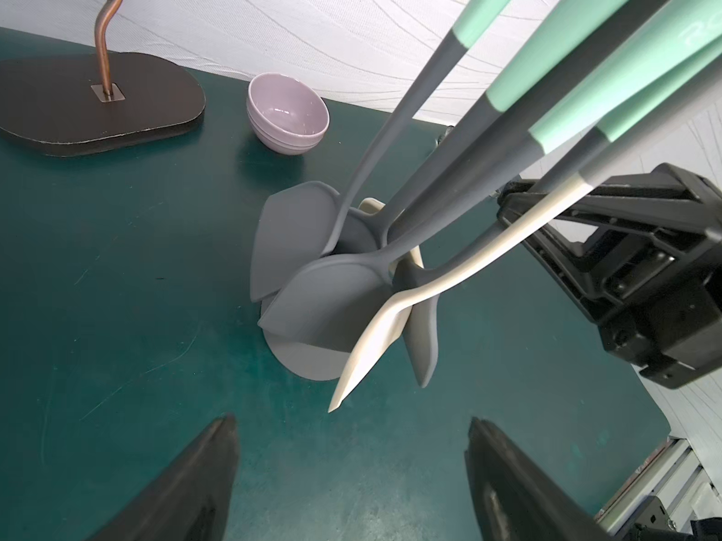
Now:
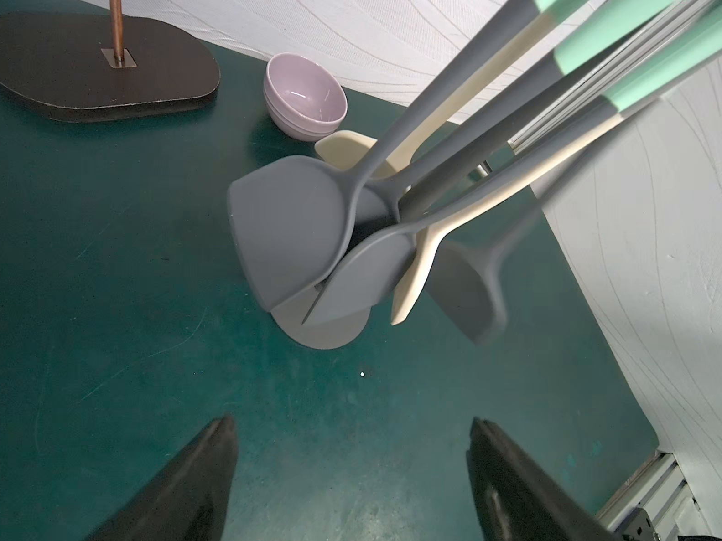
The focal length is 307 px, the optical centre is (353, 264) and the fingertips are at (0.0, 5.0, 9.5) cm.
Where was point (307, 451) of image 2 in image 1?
[305, 455]
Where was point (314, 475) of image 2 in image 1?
[313, 478]
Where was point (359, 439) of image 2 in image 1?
[356, 440]
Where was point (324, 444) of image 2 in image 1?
[321, 447]
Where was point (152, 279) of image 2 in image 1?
[147, 298]
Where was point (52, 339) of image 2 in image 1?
[54, 361]
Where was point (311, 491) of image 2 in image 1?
[310, 494]
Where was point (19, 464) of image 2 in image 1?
[26, 480]
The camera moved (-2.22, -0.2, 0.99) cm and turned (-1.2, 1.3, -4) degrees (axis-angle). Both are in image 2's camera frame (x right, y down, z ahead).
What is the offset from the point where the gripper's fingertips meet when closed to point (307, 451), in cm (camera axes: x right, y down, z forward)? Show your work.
In image 1: (305, 455)
Lens distortion: small
Corrected for the turn = (305, 455) rotated by (1.2, -1.3, 4) degrees = (286, 443)
Shift in x = 286 - 307 = -21 px
Pixels from centre = 286 - 353 = -67 px
Depth = (focal length * move right - pixels from centre * move ahead) / shift = (307 * (-2.22) - (-67) * 0.99) / (-21) = (-681.54 - (-66.33)) / (-21) = -615.21 / (-21) = 29.3 cm
Right of the camera ~ -4.3 cm
Down from the camera ~ 16.8 cm
Offset = (right, down, depth) - fingertips = (-4.3, 16.8, 29.3) - (0.0, 5.0, 9.5) = (-4.3, 11.8, 19.8) cm
If I closed now, would that point be between the fingertips? no
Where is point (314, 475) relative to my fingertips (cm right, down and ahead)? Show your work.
In image 1: (313, 478)
Lens distortion: small
Corrected for the turn = (313, 478) rotated by (1.2, -1.3, 4) degrees = (292, 466)
Shift in x = 292 - 314 = -22 px
Pixels from centre = 292 - 353 = -61 px
Depth = (focal length * move right - pixels from centre * move ahead) / shift = (307 * (-2.22) - (-61) * 0.99) / (-22) = (-681.54 - (-60.39)) / (-22) = -621.15 / (-22) = 28.2 cm
Right of the camera ~ -3.5 cm
Down from the camera ~ 18.2 cm
Offset = (right, down, depth) - fingertips = (-3.5, 18.2, 28.2) - (0.0, 5.0, 9.5) = (-3.5, 13.2, 18.7) cm
If I closed now, would that point be between the fingertips? no
